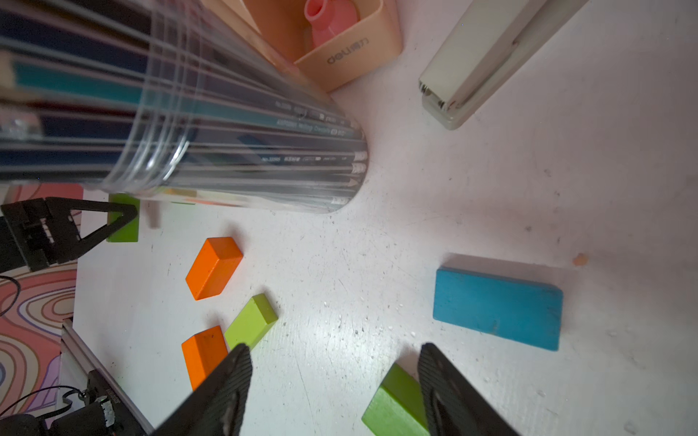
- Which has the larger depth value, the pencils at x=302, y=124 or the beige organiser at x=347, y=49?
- the beige organiser
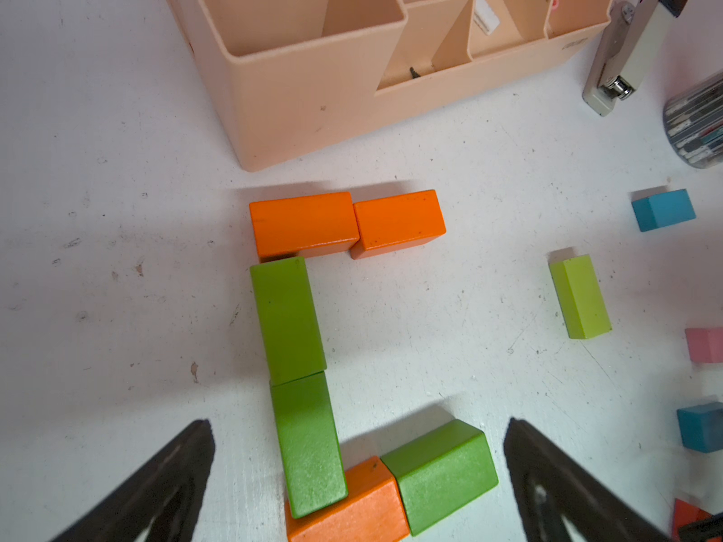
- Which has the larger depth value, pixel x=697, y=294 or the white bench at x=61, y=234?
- pixel x=697, y=294
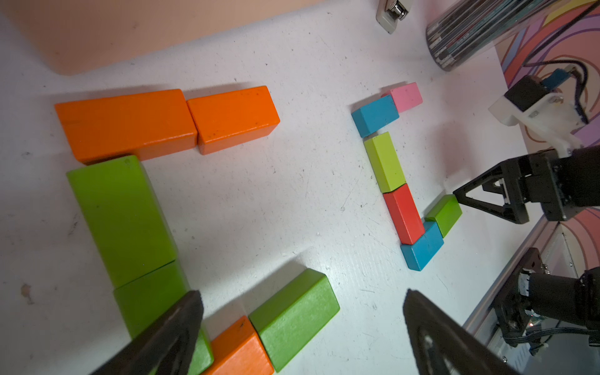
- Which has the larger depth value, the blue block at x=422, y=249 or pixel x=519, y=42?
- pixel x=519, y=42
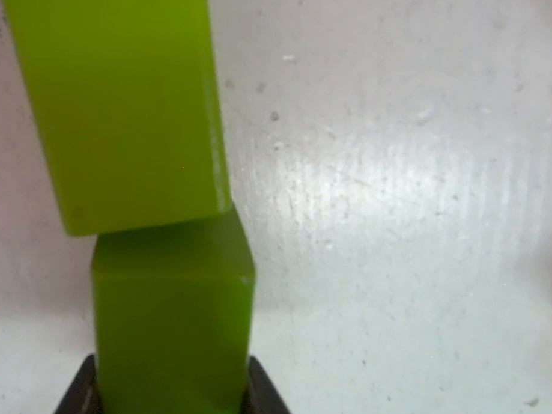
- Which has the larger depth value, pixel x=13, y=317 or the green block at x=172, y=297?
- pixel x=13, y=317
